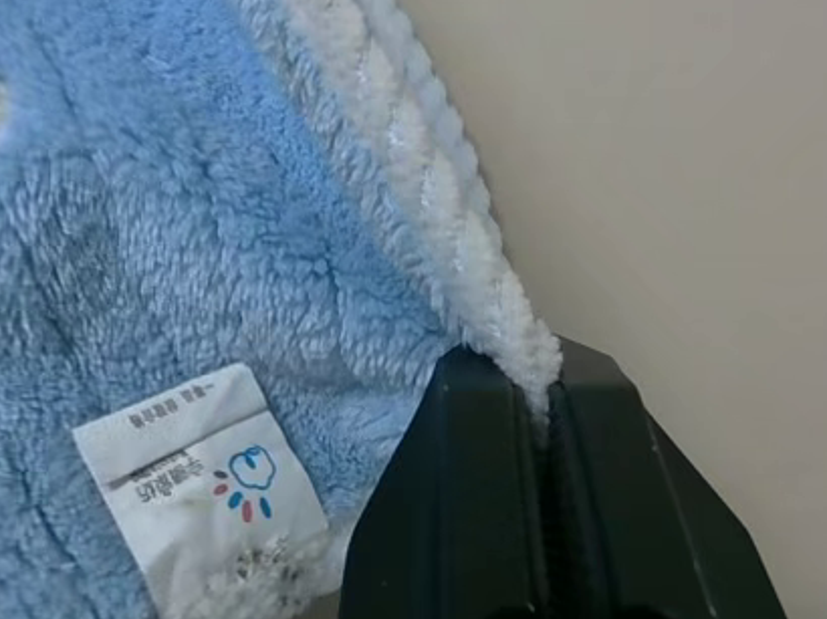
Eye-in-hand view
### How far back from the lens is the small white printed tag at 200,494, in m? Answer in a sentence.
Relative to the camera, the small white printed tag at 200,494 sits at a depth of 0.093m.

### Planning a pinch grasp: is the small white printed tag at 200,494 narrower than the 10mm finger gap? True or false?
False

